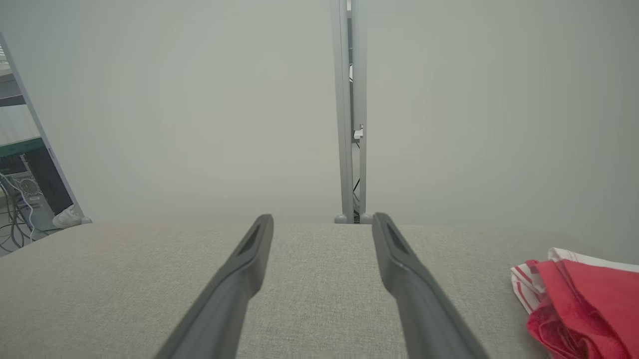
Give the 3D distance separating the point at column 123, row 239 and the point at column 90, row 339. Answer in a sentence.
They're about 27.3 cm apart.
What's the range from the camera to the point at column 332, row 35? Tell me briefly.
Looks like 56.4 cm.
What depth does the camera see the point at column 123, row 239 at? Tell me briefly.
47.0 cm.
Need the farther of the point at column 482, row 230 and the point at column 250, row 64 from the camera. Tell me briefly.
The point at column 250, row 64, by depth.
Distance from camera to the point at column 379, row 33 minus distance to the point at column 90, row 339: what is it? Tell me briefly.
30.2 cm.
